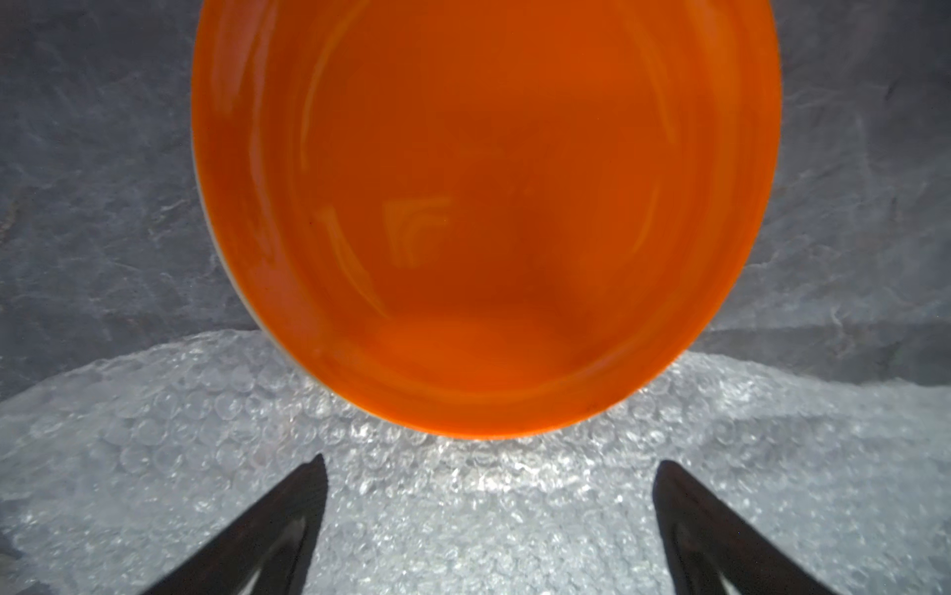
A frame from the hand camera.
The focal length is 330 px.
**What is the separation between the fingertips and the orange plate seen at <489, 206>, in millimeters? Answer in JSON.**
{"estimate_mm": 78}

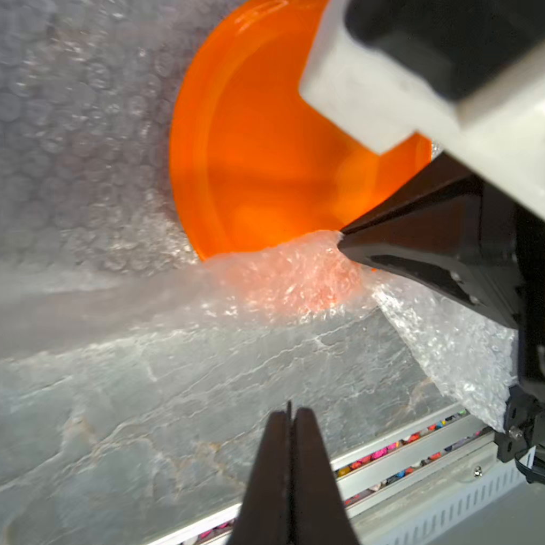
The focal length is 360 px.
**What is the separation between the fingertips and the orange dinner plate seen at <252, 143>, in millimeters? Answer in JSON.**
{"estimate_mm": 126}

